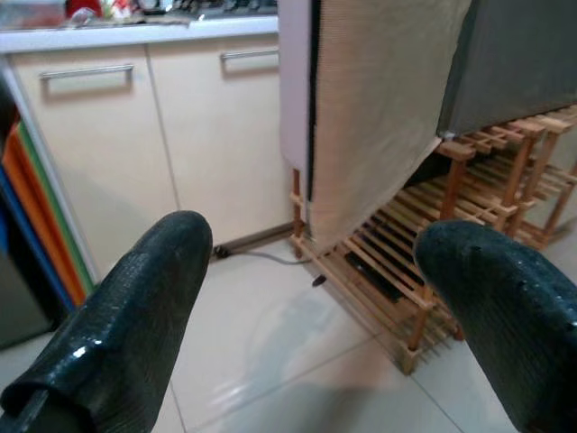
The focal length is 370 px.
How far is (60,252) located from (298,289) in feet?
2.177

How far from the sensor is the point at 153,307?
67 millimetres

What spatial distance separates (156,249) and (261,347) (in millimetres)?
945

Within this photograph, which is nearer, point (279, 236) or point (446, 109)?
point (446, 109)

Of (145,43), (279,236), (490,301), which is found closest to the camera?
(490,301)

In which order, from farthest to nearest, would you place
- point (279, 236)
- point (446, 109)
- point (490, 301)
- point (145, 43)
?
point (279, 236)
point (145, 43)
point (446, 109)
point (490, 301)

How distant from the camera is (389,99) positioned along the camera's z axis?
14.39 inches

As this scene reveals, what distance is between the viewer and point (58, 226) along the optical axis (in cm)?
92.8

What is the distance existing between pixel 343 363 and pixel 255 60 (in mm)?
813

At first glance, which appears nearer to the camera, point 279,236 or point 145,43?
point 145,43

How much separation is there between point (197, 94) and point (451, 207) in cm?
67.2

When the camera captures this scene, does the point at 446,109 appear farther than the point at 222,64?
No

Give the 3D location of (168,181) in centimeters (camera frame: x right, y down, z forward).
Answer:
(-33.5, -8.2, 102.0)

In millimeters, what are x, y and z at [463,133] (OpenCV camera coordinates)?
(306, -136, 633)

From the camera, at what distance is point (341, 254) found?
1115mm

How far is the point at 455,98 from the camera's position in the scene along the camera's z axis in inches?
22.45

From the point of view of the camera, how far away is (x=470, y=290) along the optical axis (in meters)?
0.081

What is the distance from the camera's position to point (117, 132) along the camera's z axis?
90.5cm

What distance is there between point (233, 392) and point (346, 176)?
2.359 feet

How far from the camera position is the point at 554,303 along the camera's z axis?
0.202 ft

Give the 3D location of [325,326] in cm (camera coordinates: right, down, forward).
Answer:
(10.4, 31.7, 100.4)

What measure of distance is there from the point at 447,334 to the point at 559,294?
104.5 cm

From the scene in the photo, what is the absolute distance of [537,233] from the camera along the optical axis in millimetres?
968
